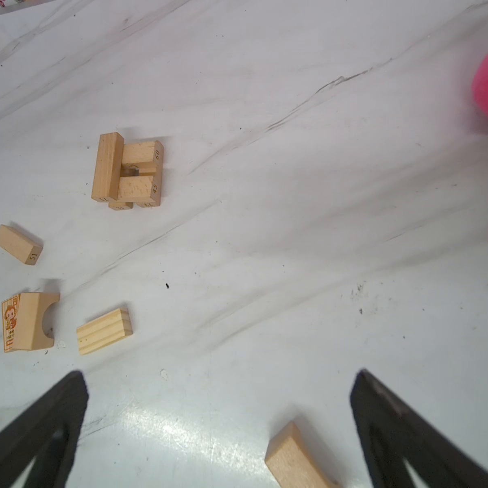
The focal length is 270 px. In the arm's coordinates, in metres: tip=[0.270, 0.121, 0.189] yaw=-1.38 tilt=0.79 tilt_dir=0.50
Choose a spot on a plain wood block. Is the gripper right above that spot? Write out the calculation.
Plain wood block: at (8, 238)
Spot straight below the gripper: (270, 340)
Offset right in the image ≈ -0.343 m
Offset up in the image ≈ 0.117 m
Image right, in the arm's axes = (cos(yaw), sin(yaw)) = (cos(-1.38), sin(-1.38)) = (0.190, -0.982)
Image up, in the arm's axes = (-sin(yaw), cos(yaw)) = (0.982, 0.190)
Move = offset right × image right + offset up × image up = -0.343 × (0.190, -0.982) + 0.117 × (0.982, 0.190) = (0.050, 0.359) m
Target = tip + move = (0.270, 0.121) + (0.050, 0.359) = (0.320, 0.480) m
Distance to move = √(0.050² + 0.359²) = 0.362 m
Lined up (within 0.02 m)? 0.362 ≥ 0.02, so no
